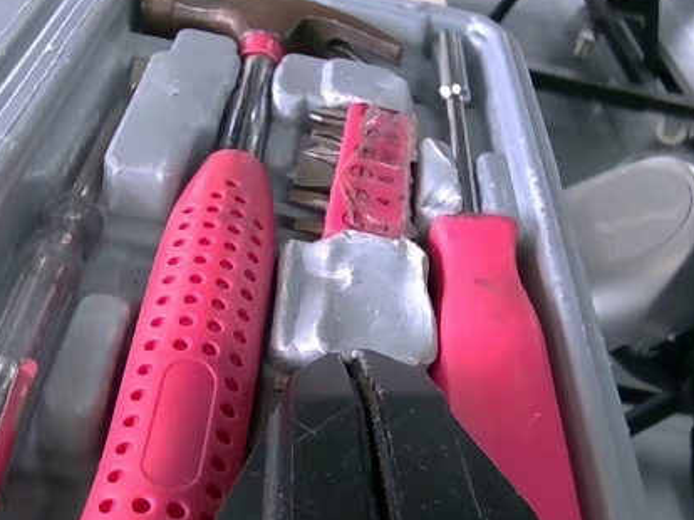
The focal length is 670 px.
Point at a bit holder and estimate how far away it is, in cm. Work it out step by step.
Pixel: (359, 173)
Endpoints: (336, 169), (410, 181)
Size in pixels = sqrt((410 - 336)**2 + (181 - 169)**2) = 75 px
Actual size ~ 1.7 cm
Distance = focal length * actual size / size in pixels = 670 * 1.7 / 75 = 15.2 cm
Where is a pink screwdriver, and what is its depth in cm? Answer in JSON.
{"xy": [497, 376], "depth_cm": 11.3}
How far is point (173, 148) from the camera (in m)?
0.14
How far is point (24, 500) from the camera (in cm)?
9.6
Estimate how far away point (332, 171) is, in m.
0.15
